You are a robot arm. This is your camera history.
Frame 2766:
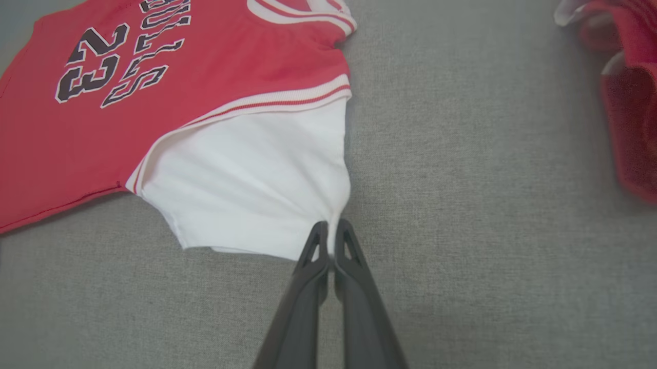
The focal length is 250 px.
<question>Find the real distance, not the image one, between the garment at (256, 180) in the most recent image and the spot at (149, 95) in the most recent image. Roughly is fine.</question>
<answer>around 13 cm</answer>
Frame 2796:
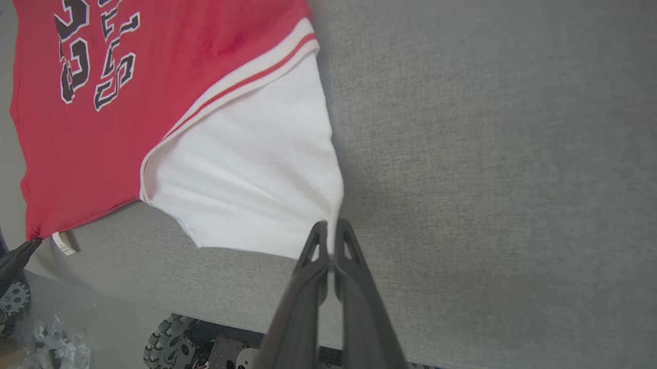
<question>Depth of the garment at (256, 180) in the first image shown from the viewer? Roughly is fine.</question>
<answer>around 14 cm</answer>
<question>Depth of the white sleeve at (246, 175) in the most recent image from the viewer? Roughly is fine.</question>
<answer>around 14 cm</answer>
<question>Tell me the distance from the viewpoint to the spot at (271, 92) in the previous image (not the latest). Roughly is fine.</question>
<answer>around 16 cm</answer>
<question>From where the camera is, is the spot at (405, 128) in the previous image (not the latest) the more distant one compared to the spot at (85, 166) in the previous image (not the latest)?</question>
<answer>no</answer>
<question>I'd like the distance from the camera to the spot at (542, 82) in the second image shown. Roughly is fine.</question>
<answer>around 10 cm</answer>
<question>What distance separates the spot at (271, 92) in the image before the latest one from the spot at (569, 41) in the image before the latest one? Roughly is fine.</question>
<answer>around 19 cm</answer>
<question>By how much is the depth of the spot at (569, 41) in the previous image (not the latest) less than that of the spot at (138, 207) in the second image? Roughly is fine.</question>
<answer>5 cm</answer>
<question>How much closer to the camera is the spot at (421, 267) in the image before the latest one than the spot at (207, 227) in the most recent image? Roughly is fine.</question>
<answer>3 cm</answer>
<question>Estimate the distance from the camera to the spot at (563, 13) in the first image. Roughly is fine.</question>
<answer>around 15 cm</answer>
